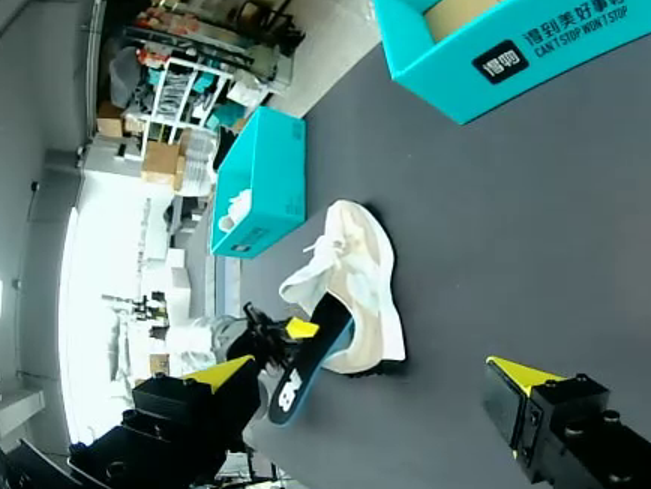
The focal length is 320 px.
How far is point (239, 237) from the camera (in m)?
0.767
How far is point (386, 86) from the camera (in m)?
0.556
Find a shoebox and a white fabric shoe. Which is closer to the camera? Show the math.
Shoebox: pixel (263, 162), depth ≈ 67.3 cm
White fabric shoe: pixel (348, 267), depth ≈ 44.6 cm
Depths: 44.6 < 67.3
Closer: white fabric shoe
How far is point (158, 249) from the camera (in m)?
3.917
